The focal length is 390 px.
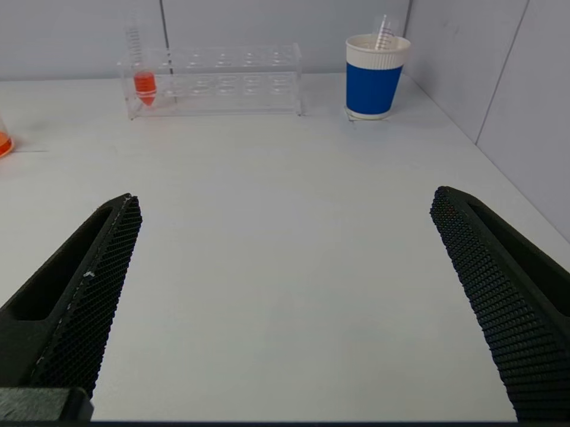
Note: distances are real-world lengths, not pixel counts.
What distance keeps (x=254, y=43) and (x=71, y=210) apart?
0.440 m

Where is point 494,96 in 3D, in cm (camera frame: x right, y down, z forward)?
(22.4, -12.6, 43.2)

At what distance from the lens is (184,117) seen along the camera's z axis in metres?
0.519

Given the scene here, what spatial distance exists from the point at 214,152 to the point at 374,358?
0.294 m

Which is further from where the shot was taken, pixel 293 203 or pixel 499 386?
pixel 293 203

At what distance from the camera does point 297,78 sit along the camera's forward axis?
55.2cm

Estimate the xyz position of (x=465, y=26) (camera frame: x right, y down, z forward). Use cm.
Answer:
(21.8, -22.7, 48.5)

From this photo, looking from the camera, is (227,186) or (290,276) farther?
(227,186)

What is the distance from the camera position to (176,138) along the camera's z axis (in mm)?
471

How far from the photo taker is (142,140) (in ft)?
1.523

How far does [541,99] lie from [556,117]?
0.091 ft

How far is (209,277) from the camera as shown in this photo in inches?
11.37

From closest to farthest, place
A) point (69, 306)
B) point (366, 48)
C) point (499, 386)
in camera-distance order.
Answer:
point (69, 306) < point (499, 386) < point (366, 48)

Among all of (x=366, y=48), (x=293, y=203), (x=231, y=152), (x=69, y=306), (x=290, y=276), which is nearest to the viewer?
(x=69, y=306)

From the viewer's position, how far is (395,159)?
43.9 centimetres

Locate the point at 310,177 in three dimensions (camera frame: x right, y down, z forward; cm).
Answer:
(2.5, -3.8, 40.6)

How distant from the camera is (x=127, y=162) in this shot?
0.422 meters

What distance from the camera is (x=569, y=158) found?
334 mm

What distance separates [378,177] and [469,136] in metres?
0.159

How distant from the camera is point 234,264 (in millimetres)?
301

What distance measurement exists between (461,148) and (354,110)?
0.139 m

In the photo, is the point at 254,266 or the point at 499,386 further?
the point at 254,266

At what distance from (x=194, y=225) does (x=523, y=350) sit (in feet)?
0.941
